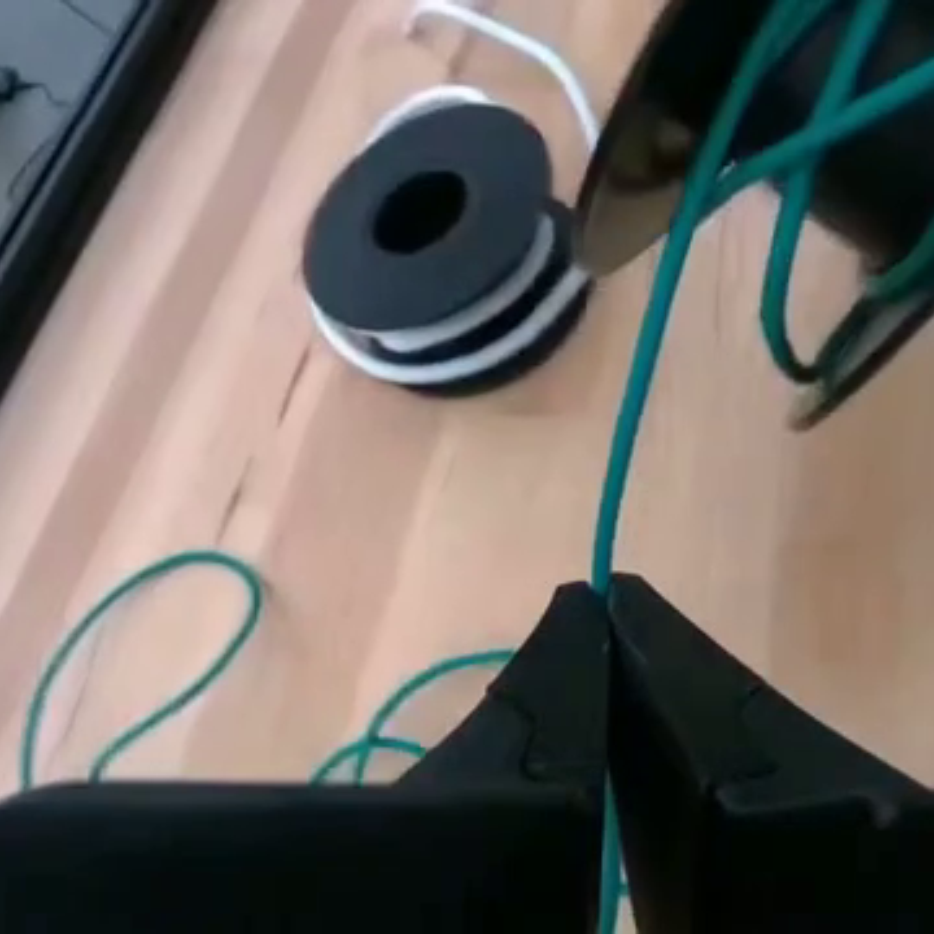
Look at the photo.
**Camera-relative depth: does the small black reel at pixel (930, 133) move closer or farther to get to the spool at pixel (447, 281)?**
Farther

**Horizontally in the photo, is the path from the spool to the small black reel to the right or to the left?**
Right

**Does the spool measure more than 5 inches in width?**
No

